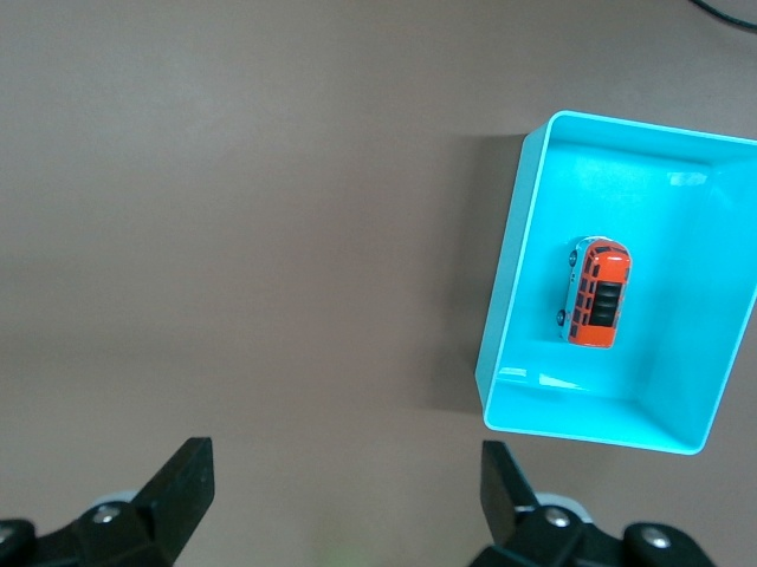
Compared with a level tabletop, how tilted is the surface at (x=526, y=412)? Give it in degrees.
88°
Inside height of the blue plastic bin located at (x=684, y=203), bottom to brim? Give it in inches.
4.1in
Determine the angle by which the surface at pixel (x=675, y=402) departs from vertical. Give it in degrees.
2°
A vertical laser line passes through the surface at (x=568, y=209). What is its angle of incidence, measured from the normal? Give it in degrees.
1°
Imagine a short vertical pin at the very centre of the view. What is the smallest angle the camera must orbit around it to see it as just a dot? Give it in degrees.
13°
